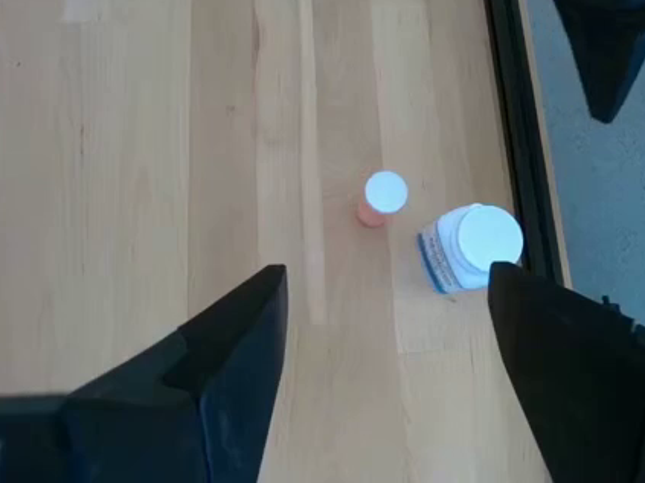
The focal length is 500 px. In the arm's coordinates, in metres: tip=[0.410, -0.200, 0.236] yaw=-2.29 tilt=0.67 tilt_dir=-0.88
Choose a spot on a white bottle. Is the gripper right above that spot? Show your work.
White bottle: pixel (471, 246)
Where the gripper would land: (320, 337)
Offset right in the picture ≈ 0.078 m
Offset up in the picture ≈ 0.047 m
Picture right, in the arm's axes = (cos(yaw), sin(yaw)) = (cos(-2.29), sin(-2.29)) = (-0.659, -0.752)
Picture up, in the arm's axes = (-sin(yaw), cos(yaw)) = (0.752, -0.659)
Move = offset right · picture right + offset up · picture up = 0.078 · (-0.659, -0.752) + 0.047 · (0.752, -0.659) = (-0.016, -0.090) m
Goal = tip + move = (0.410, -0.200) + (-0.016, -0.090) = (0.394, -0.290) m
Distance to move = √((-0.016)² + (-0.090)²) = 0.091 m
Lined up (within 0.02 m)? 0.091 ≥ 0.02, so no
